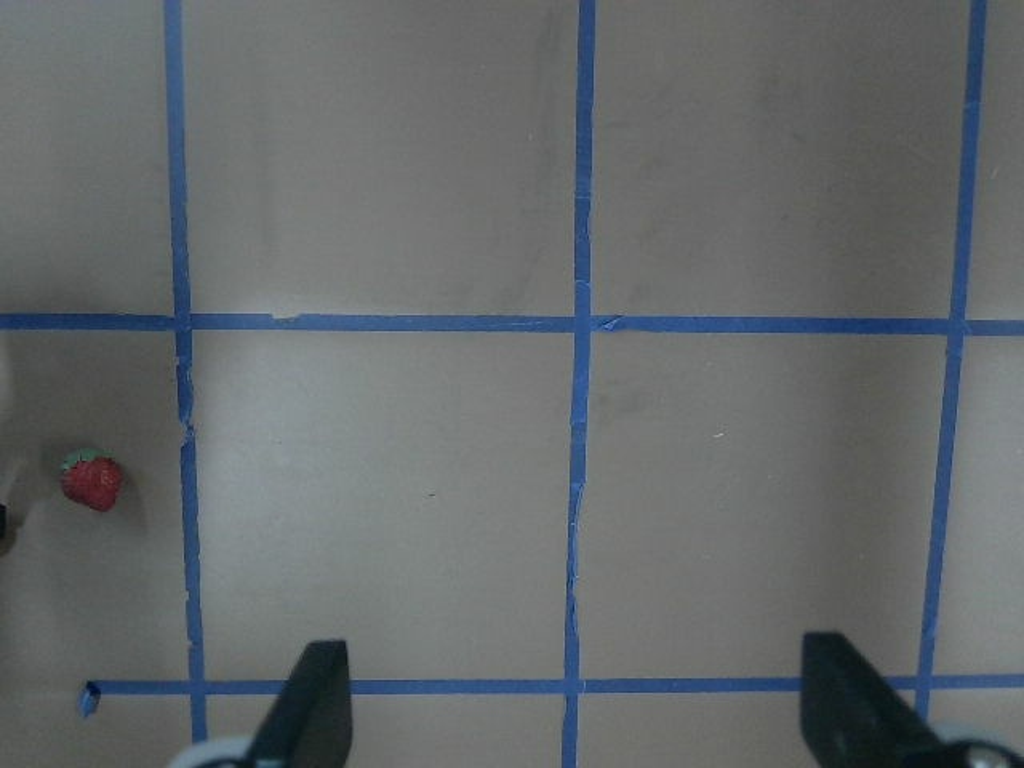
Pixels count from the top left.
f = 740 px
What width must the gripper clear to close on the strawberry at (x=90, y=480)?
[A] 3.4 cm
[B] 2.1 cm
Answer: A
